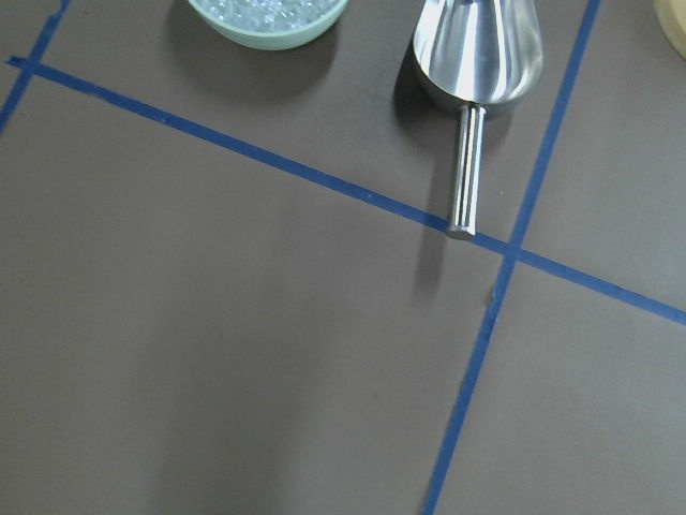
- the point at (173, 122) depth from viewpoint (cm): 38.4
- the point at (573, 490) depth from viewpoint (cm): 36.2
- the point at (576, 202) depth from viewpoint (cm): 39.2
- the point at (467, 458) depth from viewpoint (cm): 36.1
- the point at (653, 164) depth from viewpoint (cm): 39.9
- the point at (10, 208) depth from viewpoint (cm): 36.9
